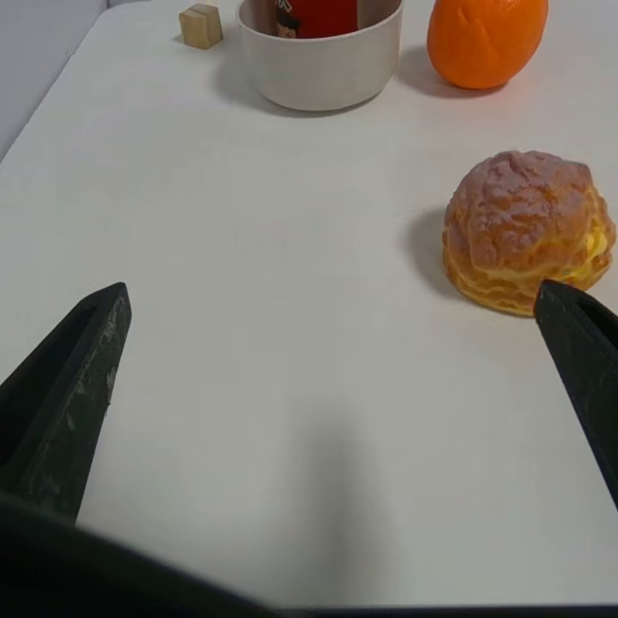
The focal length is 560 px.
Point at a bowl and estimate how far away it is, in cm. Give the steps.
Position in the image: (323, 72)
Opposite edges: (242, 55), (398, 55)
Span in the image = 398 - 242 = 156 px
Real span ≈ 10.4 cm
Depth = focal length · real span / span in the image = 560 · 10.4 / 156 = 37.3 cm
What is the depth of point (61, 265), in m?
0.31
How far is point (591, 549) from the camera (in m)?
0.19
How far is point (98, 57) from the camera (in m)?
0.48
